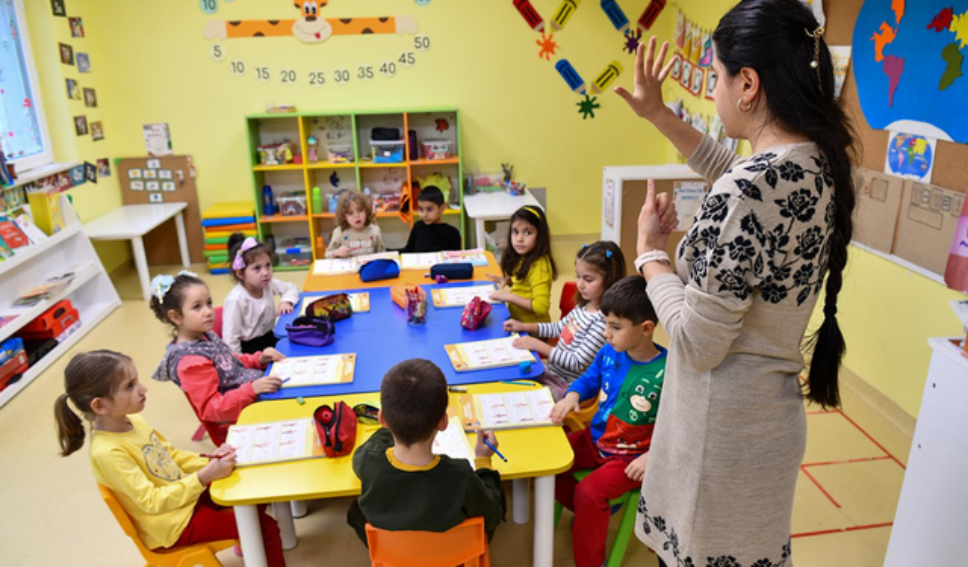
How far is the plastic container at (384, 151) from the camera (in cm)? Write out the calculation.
Endpoints: (371, 151), (404, 151)
Actual size ~ 29.6 cm
Size in pixels = 404 - 371 = 33 px
Focal length ~ 670 px
Depth = focal length * actual size / size in pixels = 670 * 29.6 / 33 = 601.0 cm
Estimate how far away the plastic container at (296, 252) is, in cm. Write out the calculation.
Endpoints: (274, 251), (312, 251)
Actual size ~ 34.9 cm
Size in pixels = 312 - 274 = 38 px
Depth = focal length * actual size / size in pixels = 670 * 34.9 / 38 = 615.3 cm
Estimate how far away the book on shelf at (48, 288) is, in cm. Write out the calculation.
Endpoints: (15, 305), (75, 273)
Actual size ~ 43.4 cm
Size in pixels = sqrt((75 - 15)**2 + (305 - 273)**2) = 68 px
Depth = focal length * actual size / size in pixels = 670 * 43.4 / 68 = 427.6 cm
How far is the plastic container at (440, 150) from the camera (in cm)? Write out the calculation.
Endpoints: (422, 149), (454, 148)
Actual size ~ 29.0 cm
Size in pixels = sqrt((454 - 422)**2 + (149 - 148)**2) = 32 px
Depth = focal length * actual size / size in pixels = 670 * 29.0 / 32 = 607.2 cm
